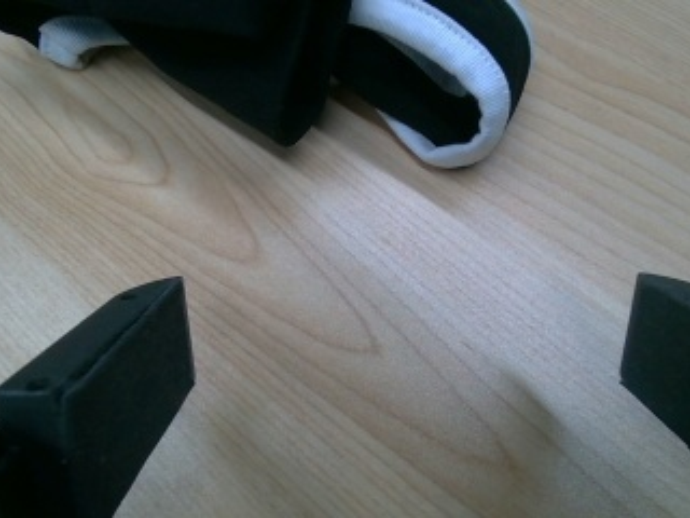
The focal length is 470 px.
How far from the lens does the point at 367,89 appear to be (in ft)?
0.437

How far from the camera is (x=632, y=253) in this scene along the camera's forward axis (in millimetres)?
129

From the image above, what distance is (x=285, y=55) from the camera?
0.365ft

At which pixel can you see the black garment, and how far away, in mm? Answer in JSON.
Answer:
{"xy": [261, 55], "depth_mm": 112}

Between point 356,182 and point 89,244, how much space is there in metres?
0.075

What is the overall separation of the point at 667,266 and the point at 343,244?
0.091m

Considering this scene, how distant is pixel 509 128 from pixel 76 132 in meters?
0.134

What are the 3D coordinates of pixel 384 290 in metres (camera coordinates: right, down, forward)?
(0.011, 0.008, 0.123)

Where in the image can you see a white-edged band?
(464, 102)

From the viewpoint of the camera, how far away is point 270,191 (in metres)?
0.136

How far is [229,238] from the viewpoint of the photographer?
0.423ft

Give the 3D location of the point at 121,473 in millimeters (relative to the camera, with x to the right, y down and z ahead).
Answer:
(-31, 30, 65)

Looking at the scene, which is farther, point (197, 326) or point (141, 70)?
point (141, 70)

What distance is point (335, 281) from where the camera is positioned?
0.406ft

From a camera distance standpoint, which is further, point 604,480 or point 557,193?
point 557,193

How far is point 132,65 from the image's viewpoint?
156mm

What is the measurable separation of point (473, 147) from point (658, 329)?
0.066 metres

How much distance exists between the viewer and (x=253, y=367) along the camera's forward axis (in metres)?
0.114
